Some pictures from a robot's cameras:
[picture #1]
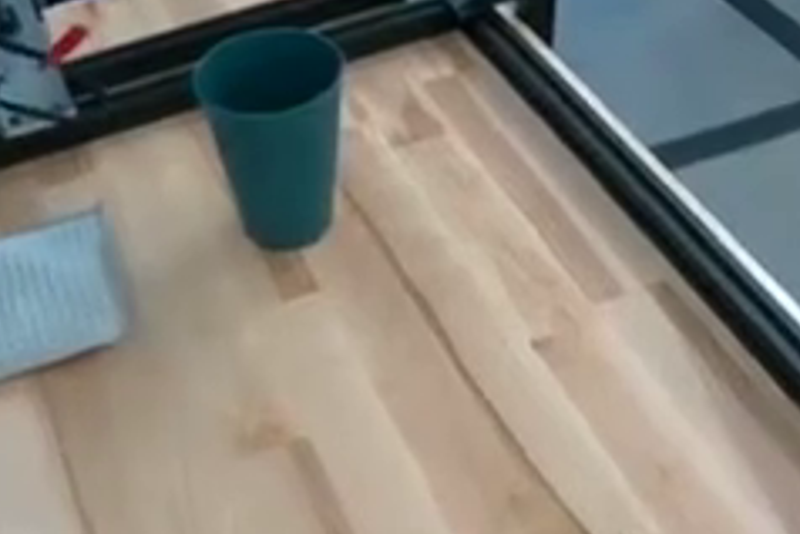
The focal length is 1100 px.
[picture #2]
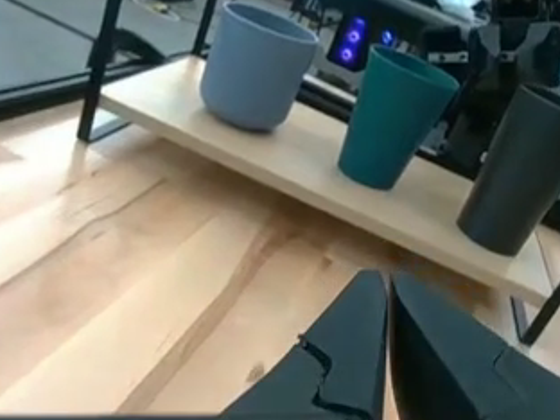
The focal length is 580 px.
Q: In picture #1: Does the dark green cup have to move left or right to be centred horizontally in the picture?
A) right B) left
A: A)
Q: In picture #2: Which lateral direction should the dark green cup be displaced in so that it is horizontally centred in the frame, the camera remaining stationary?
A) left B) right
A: A)
